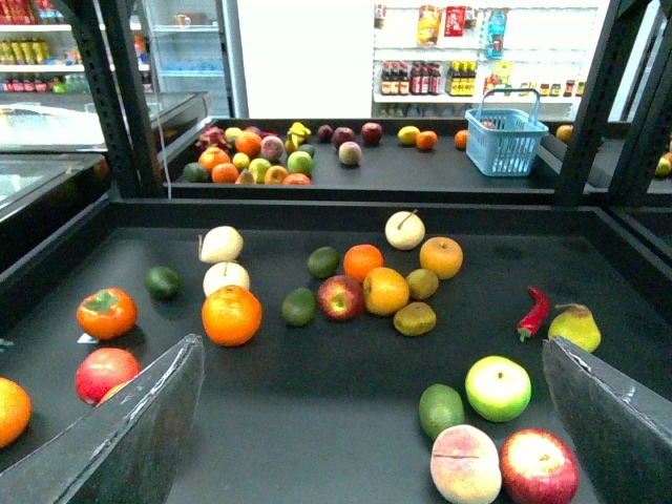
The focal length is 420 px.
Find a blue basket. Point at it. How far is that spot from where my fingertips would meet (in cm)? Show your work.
Where the fingertips would meet: at (369, 351), depth ≈ 10.0 cm
Blue basket: at (502, 147), depth ≈ 140.0 cm
Ahead = object depth − fingertip depth = 140.0 − 10.0 = 130.0 cm
Right of the fingertips ≈ 55.1 cm
Down from the fingertips ≈ -39.2 cm
Straight-line distance = √(ahead² + right² + down²) = √(130.0² + 55.1² + (-39.2)²) = 146.5 cm
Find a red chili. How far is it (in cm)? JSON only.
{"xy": [528, 326], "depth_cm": 69.8}
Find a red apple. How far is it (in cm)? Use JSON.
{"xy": [106, 368], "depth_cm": 55.5}
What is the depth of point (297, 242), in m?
0.978
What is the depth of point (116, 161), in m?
0.997
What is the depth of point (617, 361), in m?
0.654
